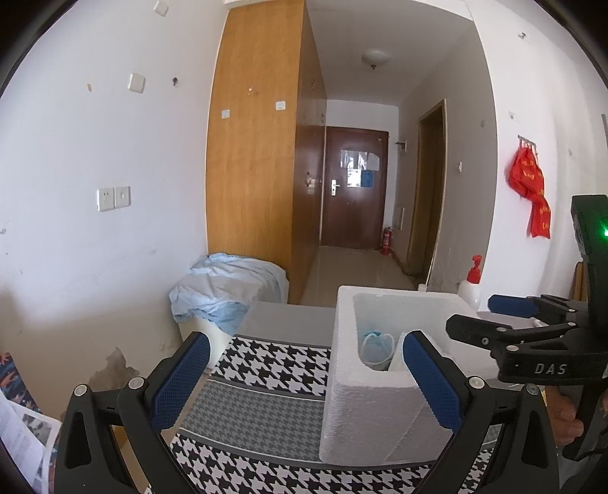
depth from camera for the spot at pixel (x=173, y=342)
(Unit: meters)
1.147

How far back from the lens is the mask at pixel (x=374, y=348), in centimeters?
27.7

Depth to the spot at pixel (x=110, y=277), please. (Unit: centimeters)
70.3

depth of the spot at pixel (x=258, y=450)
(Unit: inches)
8.5

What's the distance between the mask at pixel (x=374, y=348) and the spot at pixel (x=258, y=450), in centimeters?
19.9

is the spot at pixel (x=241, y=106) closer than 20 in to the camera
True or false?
False

